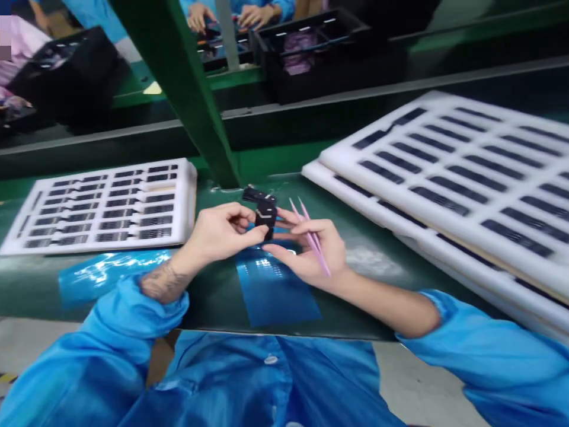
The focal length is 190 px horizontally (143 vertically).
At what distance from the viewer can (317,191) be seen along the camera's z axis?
42.1 centimetres

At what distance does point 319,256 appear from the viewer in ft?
0.792

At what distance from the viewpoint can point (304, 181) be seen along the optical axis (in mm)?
427

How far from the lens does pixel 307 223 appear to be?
23.7cm

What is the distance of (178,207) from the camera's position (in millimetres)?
321

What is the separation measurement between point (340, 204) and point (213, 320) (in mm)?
369

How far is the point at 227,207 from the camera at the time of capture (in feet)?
0.783

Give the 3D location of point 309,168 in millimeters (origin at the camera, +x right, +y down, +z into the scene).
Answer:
(42, -112, 375)

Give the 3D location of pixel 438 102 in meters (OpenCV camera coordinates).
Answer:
(0.251, -0.252, 0.408)

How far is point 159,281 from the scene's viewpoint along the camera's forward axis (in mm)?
211

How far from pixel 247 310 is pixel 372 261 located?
233 mm

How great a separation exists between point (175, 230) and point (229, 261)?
0.416 feet

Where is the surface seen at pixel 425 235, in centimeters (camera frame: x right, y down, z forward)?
(19.1, 4.1, 33.4)

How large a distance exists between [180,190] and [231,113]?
1.317 ft

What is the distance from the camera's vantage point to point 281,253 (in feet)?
0.800

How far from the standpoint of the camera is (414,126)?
1.253ft
